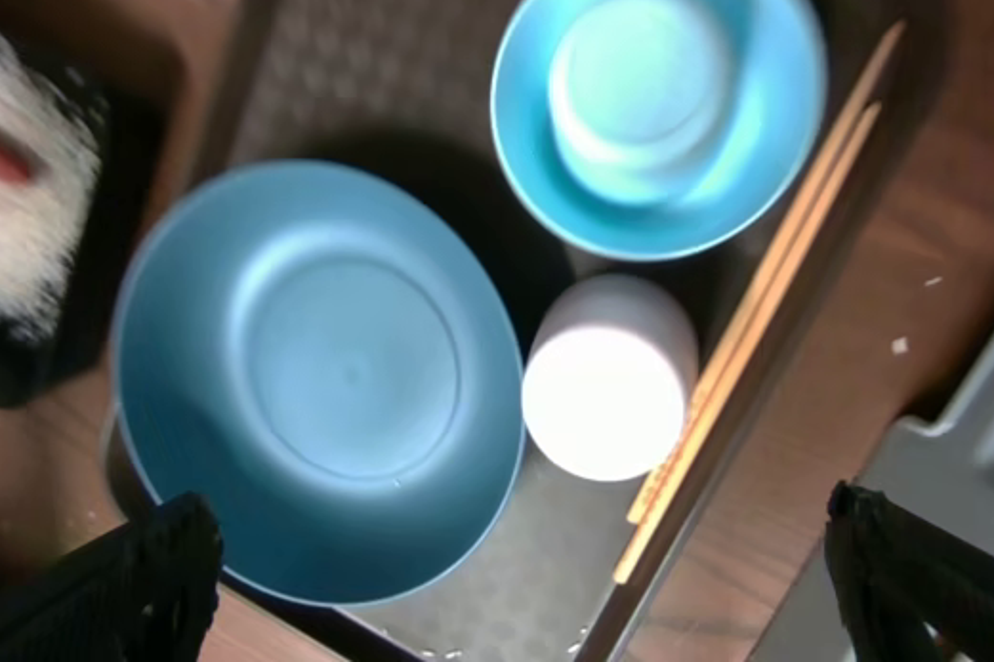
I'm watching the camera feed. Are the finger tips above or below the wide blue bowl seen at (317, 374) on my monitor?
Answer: Below.
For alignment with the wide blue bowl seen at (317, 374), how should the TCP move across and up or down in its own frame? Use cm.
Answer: Left 10.1 cm, down 9.0 cm.
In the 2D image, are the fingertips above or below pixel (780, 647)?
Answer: Above.
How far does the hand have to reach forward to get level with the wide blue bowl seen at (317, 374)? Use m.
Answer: Around 0.208 m.
